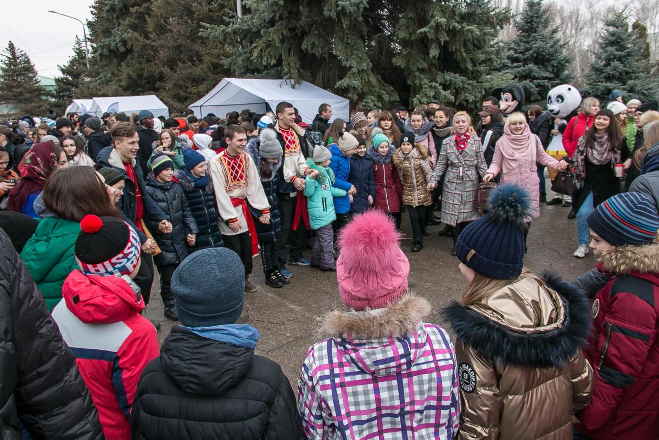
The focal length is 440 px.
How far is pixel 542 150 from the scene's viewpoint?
592 centimetres

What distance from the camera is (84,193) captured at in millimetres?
2754

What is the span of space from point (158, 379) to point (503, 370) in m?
1.33

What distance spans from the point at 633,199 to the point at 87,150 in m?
9.06

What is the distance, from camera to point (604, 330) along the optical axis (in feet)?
6.80

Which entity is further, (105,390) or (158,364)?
(105,390)

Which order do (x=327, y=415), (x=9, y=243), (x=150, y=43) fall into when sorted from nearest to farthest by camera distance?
(x=9, y=243) < (x=327, y=415) < (x=150, y=43)

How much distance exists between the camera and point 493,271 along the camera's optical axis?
191cm

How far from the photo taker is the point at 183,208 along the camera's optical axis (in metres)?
4.73

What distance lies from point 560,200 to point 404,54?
21.2ft

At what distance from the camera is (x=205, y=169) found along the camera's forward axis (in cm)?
481

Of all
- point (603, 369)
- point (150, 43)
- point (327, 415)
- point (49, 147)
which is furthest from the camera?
point (150, 43)

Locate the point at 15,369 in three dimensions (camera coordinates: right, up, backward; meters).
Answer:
(-0.92, -0.44, -1.29)

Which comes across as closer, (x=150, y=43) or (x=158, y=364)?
(x=158, y=364)

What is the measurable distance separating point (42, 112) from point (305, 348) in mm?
46474

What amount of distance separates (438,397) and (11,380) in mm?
1413

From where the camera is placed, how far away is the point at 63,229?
266cm

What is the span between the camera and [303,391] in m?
1.74

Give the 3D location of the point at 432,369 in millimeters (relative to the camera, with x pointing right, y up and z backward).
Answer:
(392, -567, -1671)

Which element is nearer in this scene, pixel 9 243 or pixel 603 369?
pixel 9 243

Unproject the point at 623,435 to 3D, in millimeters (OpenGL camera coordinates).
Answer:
(1420, -1040, -2119)

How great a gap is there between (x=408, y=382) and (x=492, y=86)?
506 inches

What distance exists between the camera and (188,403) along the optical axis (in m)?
1.56
